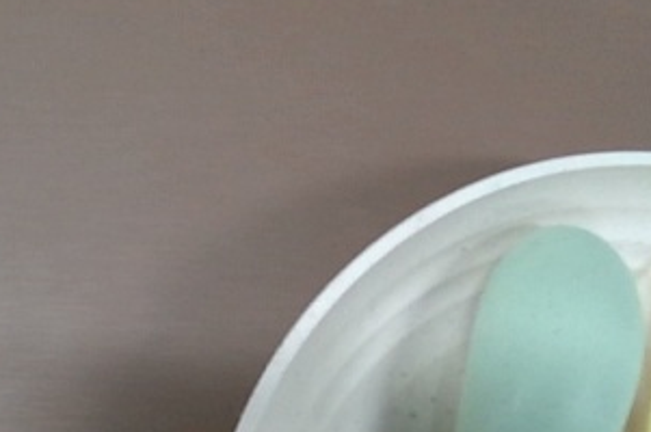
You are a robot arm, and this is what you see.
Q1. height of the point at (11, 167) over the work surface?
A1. roughly 0 mm

